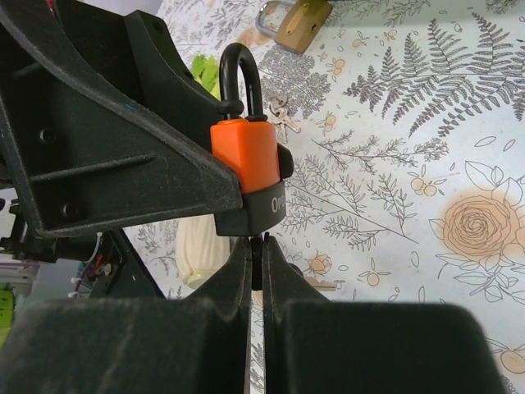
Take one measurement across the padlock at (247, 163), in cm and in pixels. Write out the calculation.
Actual size ≈ 7.2 cm
Edges: (241, 44), (251, 235)
Apparent size = √((251 - 241)² + (235 - 44)²) = 191 px
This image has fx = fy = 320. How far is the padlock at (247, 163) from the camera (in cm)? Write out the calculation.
Distance = focal length × actual size / apparent size = 320 × 7.2 / 191 = 12.1 cm
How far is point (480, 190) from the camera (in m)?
0.207
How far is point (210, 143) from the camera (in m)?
0.165
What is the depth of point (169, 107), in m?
0.171
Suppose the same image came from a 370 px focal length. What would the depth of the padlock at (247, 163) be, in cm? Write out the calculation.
Distance = focal length × actual size / apparent size = 370 × 7.2 / 191 = 13.9 cm
